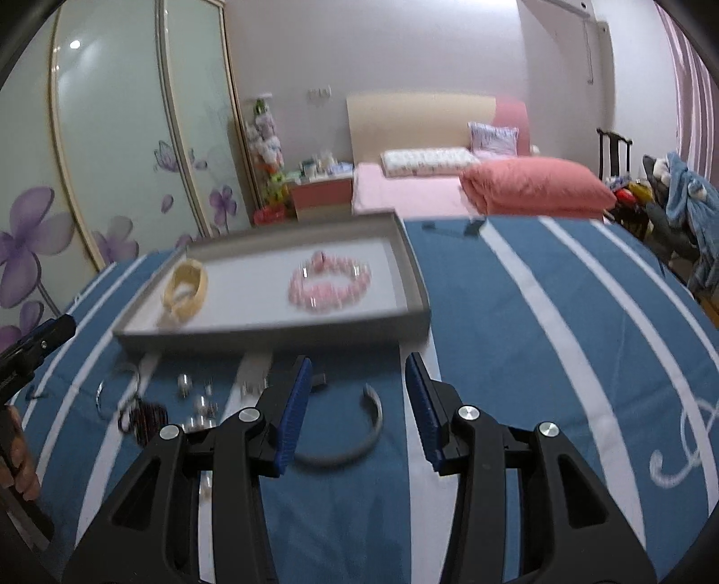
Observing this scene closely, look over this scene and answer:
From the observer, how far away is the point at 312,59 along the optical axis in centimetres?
155.7

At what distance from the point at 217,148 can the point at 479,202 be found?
5.612ft

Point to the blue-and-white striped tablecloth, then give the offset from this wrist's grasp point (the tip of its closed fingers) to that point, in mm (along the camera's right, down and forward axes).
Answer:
(517,360), offset (123, 17, 57)

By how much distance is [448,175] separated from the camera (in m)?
1.621

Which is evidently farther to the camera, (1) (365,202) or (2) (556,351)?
(1) (365,202)

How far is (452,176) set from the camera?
1.620m

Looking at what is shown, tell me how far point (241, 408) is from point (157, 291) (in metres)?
0.239

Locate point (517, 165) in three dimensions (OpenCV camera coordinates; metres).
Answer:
(0.711, -0.570, 1.007)

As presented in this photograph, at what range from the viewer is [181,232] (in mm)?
1295

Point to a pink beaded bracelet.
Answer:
[330,285]

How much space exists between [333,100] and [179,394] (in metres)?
2.229

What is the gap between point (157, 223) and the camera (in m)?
1.088

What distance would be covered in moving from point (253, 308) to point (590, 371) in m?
0.323

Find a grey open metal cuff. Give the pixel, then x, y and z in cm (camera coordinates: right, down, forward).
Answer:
(355, 431), at (-0.2, 9.0, 16.2)

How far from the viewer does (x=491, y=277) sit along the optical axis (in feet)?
0.905

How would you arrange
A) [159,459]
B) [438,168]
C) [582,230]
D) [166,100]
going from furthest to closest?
[438,168], [166,100], [582,230], [159,459]

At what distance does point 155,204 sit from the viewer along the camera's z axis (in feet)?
3.508

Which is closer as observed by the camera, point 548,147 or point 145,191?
point 145,191

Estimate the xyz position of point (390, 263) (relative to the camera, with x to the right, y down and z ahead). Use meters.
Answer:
(0.036, -0.033, 0.315)

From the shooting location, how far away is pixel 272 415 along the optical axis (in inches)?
3.11

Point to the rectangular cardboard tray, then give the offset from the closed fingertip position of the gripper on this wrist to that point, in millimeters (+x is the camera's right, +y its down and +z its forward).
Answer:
[407, 279], offset (48, -49, 149)

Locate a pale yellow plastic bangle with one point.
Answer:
(187, 288)
